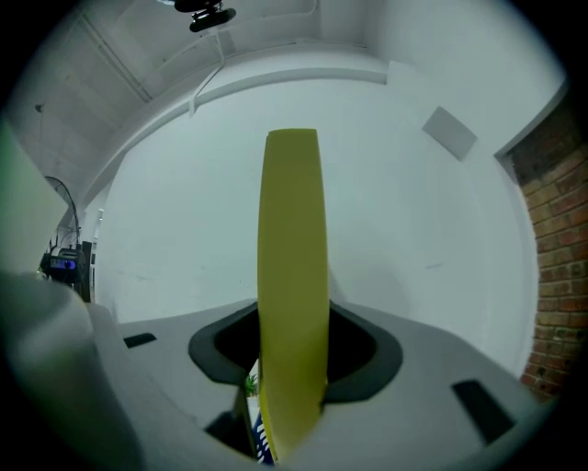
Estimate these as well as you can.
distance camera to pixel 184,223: 15.7 inches.
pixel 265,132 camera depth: 17.8 inches.
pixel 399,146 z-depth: 15.0 inches.
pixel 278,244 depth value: 3.2 inches.
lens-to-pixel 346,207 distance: 13.9 inches.
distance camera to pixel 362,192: 14.1 inches.
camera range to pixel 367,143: 15.5 inches.
